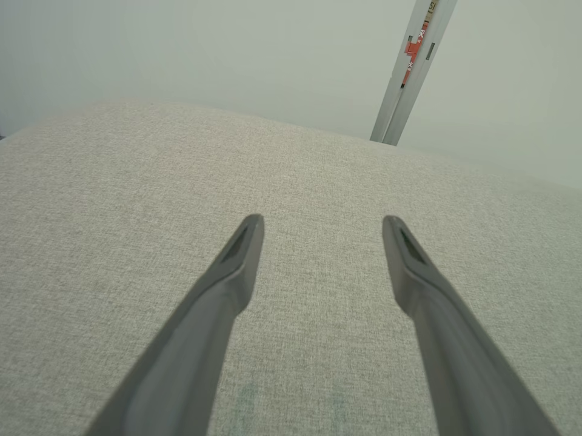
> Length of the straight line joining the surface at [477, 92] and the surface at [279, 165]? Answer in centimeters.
61.4
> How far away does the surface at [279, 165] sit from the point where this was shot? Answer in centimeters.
32.7
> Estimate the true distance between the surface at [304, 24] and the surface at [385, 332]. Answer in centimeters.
63.2
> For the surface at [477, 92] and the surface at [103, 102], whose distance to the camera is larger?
surface at [477, 92]
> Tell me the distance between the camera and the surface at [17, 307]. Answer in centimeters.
17.6
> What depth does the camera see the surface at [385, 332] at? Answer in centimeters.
19.5
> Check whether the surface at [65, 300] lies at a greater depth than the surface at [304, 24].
no
